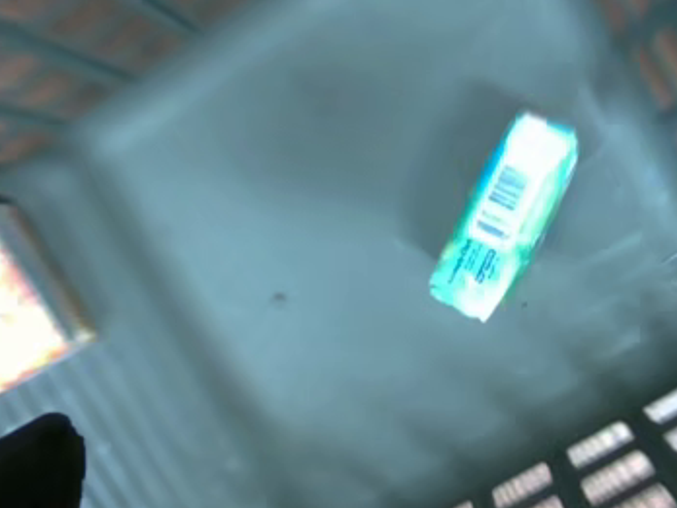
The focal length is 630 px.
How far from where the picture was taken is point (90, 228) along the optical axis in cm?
30.5

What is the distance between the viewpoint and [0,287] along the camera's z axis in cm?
28.8

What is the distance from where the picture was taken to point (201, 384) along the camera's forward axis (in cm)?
30.8

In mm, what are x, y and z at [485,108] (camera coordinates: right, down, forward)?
(64, -63, 266)

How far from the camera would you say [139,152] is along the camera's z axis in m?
0.296

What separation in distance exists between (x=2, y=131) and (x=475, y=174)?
194 millimetres

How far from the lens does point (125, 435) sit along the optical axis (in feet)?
1.047

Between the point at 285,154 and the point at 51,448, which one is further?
the point at 285,154

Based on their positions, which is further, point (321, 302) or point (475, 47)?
point (321, 302)

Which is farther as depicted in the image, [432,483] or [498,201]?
[432,483]

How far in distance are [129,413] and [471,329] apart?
6.67 inches

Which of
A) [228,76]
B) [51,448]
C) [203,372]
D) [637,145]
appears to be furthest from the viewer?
[203,372]

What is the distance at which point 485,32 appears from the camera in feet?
0.861

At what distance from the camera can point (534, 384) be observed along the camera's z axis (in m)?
0.277

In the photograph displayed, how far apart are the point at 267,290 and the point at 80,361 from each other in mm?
100

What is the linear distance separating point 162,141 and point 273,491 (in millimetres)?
172

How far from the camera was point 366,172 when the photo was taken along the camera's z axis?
0.279 m

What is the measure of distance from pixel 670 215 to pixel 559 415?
9.9cm

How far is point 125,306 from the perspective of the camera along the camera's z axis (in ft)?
1.014

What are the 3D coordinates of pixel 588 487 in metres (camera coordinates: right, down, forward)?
(0.094, 0.087, 0.232)

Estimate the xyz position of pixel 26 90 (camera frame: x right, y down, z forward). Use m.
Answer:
(-0.115, -0.061, 0.242)

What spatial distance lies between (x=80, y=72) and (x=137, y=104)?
39 millimetres

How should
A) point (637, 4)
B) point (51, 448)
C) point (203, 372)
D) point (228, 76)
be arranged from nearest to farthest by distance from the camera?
point (51, 448) < point (637, 4) < point (228, 76) < point (203, 372)
